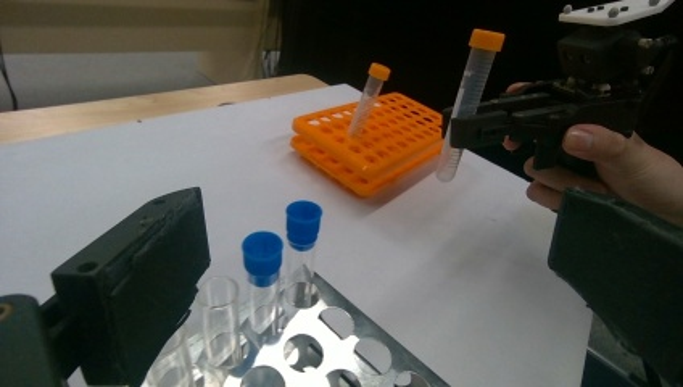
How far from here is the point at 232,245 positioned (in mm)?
297

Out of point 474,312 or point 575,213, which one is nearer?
point 575,213

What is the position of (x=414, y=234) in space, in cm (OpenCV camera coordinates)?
(7.8, 4.3, 36.9)

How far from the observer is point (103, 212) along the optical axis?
291mm

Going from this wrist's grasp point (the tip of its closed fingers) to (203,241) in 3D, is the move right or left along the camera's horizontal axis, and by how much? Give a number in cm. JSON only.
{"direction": "left", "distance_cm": 4.4}

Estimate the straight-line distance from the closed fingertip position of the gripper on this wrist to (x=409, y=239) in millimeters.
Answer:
261

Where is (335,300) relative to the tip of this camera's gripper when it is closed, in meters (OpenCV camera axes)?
(-0.013, 0.056, 0.077)

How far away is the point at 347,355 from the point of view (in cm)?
16.4

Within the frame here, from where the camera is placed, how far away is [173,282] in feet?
0.243

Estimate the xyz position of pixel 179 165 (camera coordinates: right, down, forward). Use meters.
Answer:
(-0.169, -0.030, 0.365)

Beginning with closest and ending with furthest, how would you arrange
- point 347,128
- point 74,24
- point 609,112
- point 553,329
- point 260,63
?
point 609,112
point 553,329
point 347,128
point 74,24
point 260,63

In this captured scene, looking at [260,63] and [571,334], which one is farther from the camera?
[260,63]

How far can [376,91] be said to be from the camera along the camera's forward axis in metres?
0.375

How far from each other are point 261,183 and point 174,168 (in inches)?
3.50

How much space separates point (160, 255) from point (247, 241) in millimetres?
72

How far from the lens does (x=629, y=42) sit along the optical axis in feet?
0.728

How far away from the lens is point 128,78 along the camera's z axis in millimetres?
1717

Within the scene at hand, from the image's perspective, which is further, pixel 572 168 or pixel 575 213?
pixel 572 168

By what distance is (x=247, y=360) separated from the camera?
0.496 feet

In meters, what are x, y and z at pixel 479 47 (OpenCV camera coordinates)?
(0.091, -0.096, 0.229)

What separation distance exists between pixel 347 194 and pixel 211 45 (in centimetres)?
157.5

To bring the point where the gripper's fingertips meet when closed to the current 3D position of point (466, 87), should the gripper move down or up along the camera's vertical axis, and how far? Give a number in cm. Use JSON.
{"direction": "up", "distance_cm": 7.6}

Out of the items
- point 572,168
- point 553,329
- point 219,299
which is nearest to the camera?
point 219,299

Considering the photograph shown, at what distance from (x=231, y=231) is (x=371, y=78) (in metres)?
0.210

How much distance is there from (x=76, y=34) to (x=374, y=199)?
4.744ft

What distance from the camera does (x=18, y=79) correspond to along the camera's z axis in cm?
122.5

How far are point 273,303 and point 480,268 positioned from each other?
0.836 feet
